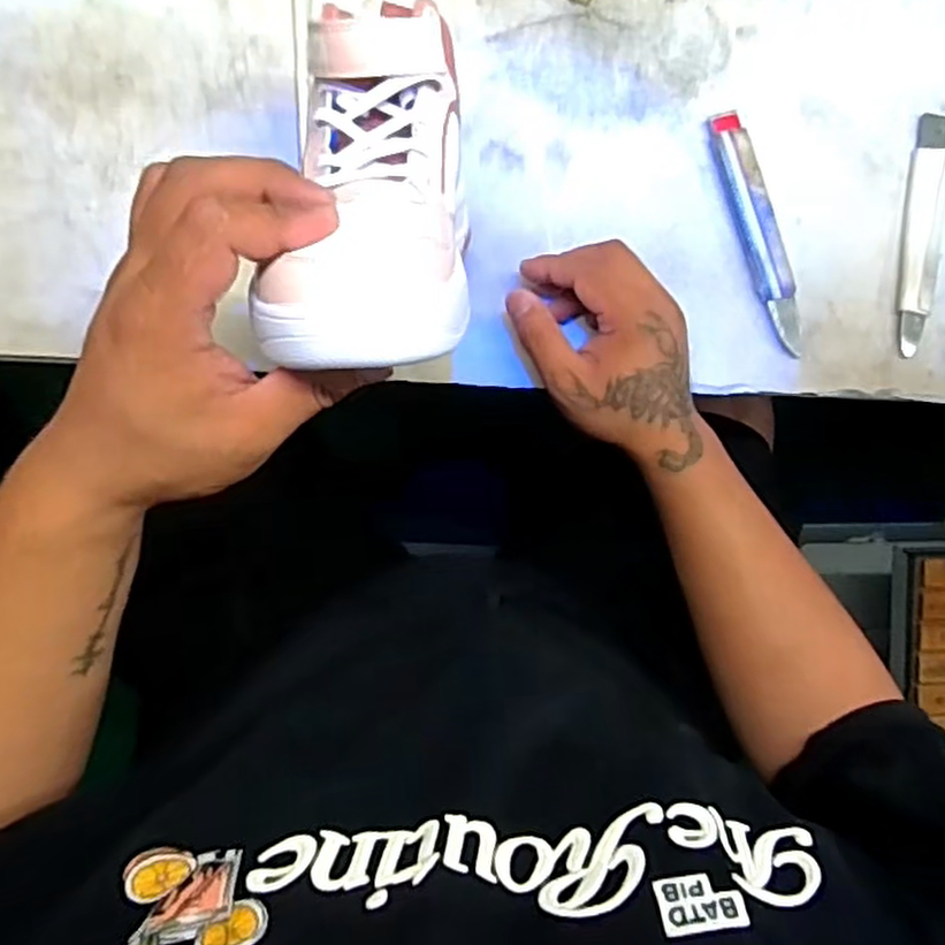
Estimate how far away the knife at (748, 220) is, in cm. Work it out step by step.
Opposite edges: (721, 113), (798, 356)
True size across the line of sight ≈ 17.5 cm
Apparent size = √((798 − 721)² + (356 − 113)²) = 255 px
Focal length ≈ 790 px
Distance from the camera = focal length × true size / apparent size = 790 × 17.5 / 255 = 54.2 cm
